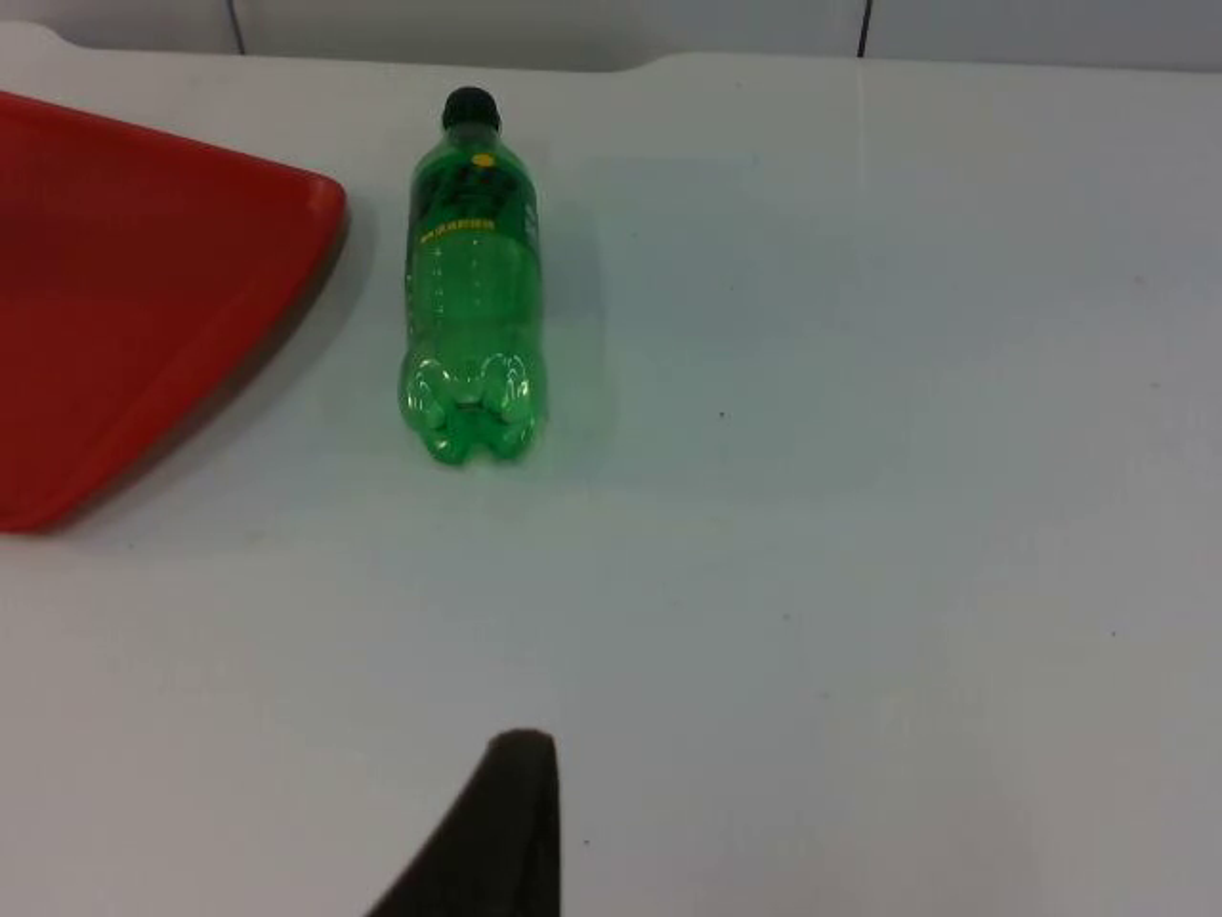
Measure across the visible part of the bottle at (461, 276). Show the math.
Actual span: about 6.1 cm
Edge pixels: (405, 276), (539, 276)
Span in the image = 539 - 405 = 134 px
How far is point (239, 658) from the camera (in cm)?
45.1
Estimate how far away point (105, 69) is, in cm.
72.6
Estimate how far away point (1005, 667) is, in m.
0.445
